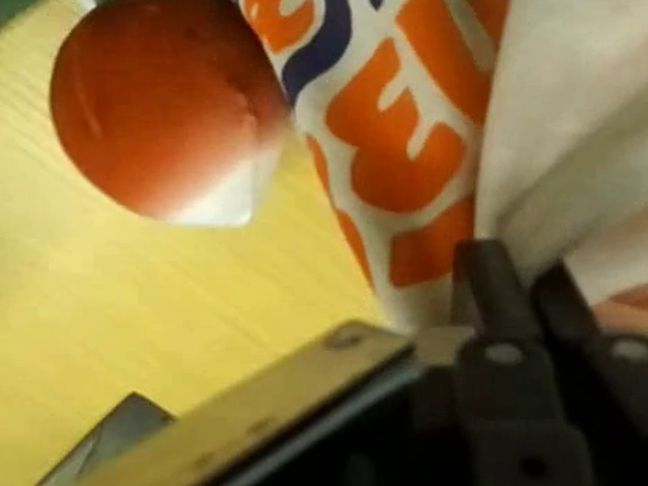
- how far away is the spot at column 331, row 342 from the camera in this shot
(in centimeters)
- Roughly 12.5 cm from the viewpoint.
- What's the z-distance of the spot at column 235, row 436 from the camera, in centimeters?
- It's 10.7 cm away.
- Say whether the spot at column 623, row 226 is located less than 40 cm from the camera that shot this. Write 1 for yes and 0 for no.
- 1
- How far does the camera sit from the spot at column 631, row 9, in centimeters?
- Roughly 16.3 cm from the viewpoint.
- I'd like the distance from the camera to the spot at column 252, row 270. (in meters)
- Its depth is about 0.426 m.
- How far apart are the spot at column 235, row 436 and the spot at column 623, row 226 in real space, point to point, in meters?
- 0.088 m or so.
